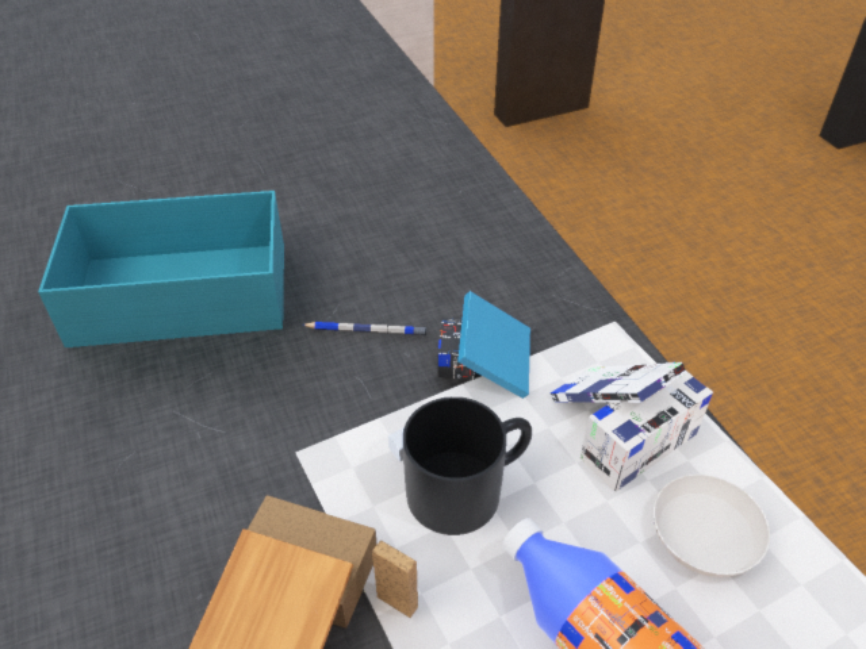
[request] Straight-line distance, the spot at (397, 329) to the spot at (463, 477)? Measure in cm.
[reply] 24.4
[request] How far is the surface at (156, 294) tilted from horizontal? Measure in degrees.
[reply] 90
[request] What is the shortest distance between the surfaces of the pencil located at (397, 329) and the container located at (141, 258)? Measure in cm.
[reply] 2.0
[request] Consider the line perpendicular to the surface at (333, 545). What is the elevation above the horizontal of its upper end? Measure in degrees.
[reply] 90
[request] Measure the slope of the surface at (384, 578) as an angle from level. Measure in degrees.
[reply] 90
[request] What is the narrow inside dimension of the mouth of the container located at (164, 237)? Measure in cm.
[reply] 12.7
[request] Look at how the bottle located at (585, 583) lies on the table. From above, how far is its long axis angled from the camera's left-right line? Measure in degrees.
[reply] 51
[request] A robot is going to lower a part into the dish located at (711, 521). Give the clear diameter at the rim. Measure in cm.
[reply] 8.6
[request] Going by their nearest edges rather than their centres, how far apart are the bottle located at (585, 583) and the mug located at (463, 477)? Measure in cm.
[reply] 3.4
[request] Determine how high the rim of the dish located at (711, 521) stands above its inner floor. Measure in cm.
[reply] 1.6
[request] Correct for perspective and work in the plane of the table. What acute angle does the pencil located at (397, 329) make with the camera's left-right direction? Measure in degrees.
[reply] 4
